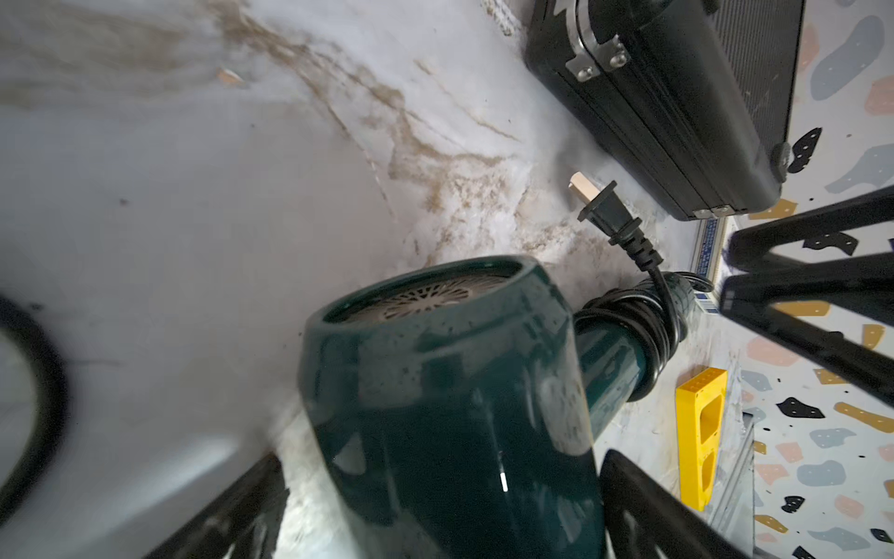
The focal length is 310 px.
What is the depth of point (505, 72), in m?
0.14
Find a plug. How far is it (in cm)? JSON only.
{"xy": [606, 212], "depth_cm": 15.3}
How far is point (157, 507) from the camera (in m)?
0.08
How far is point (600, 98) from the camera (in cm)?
15.1
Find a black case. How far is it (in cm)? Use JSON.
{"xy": [650, 74], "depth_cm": 13.4}
